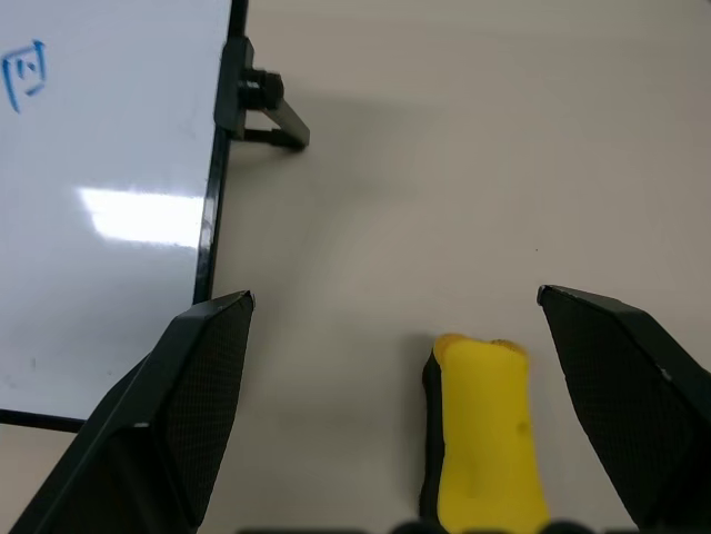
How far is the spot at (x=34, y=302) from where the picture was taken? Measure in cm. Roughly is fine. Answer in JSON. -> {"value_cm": 16}
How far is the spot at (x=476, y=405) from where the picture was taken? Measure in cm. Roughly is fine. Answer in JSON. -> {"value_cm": 16}
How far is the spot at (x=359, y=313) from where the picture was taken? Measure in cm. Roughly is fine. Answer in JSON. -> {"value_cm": 20}
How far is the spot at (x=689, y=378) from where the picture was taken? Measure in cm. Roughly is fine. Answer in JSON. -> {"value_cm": 6}
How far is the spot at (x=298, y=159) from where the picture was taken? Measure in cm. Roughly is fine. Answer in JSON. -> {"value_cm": 25}
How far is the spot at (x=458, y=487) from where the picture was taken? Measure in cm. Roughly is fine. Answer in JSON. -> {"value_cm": 15}
